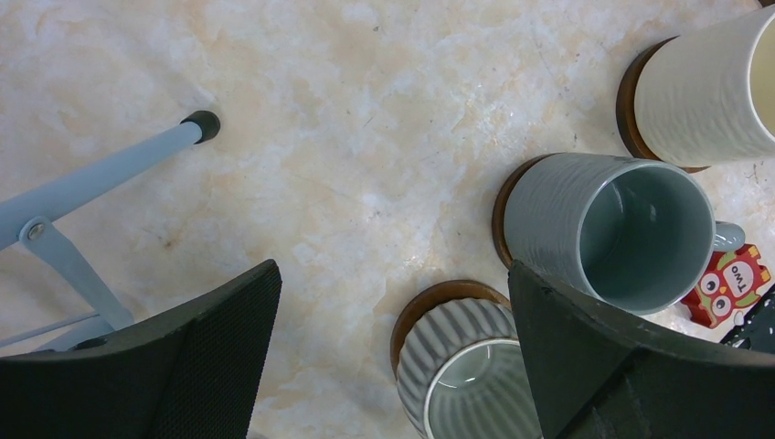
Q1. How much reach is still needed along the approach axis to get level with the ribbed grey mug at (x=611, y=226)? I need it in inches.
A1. Still 4.5 in.

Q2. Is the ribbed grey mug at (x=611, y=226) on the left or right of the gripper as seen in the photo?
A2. I'm going with right.

